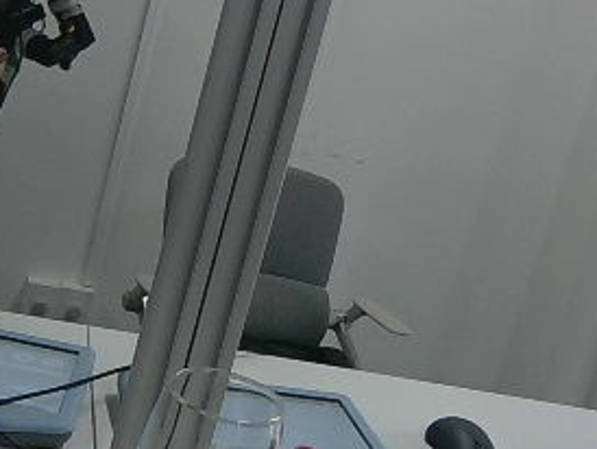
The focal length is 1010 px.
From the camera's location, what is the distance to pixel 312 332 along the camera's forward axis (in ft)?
7.50

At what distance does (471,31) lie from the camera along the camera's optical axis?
278.8 centimetres

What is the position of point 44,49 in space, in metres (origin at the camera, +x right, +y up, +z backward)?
(-0.334, 0.231, -1.329)

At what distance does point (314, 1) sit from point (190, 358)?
0.24m

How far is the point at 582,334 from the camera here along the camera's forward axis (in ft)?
9.12

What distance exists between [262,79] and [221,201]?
0.267ft

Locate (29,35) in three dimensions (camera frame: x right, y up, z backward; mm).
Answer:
(-358, 251, -1341)

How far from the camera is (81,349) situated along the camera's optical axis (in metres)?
1.23

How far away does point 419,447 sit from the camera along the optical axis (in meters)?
1.29

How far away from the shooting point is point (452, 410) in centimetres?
145.9

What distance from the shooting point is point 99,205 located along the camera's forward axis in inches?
104.73

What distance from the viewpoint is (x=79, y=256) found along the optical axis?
8.796 feet

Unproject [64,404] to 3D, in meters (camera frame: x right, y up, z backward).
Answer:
(-0.251, -0.192, -1.091)

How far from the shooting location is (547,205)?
2945 mm
